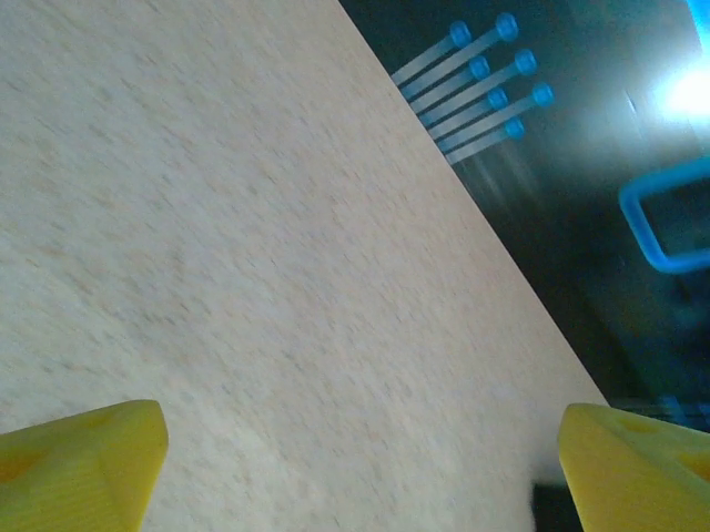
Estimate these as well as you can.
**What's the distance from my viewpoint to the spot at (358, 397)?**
33.4 cm

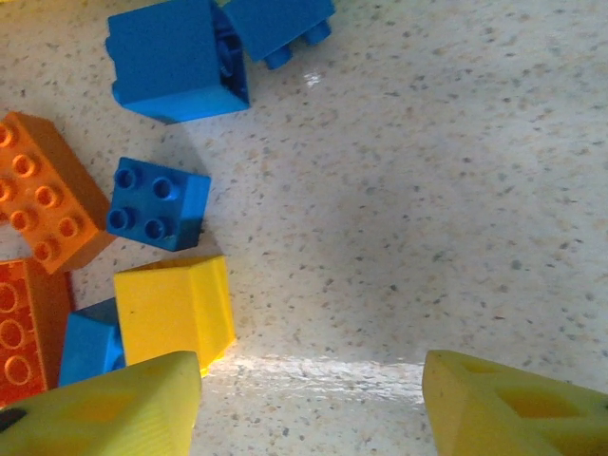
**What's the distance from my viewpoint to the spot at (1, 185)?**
15.2 cm

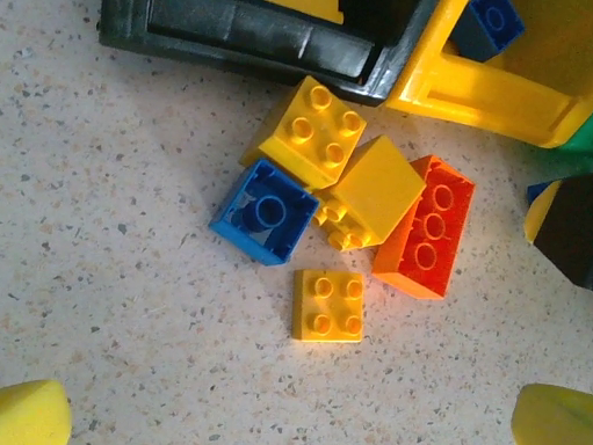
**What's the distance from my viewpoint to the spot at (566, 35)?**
25.1 cm

